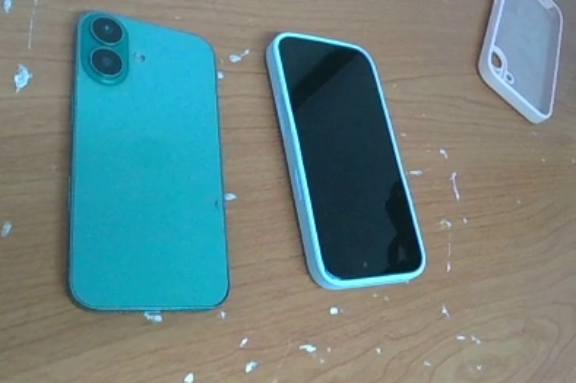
Compute the position of the teal phone relative to the camera in cm. Axis convention: x right, y down, z forward. (-6.7, 1.6, 25.1)
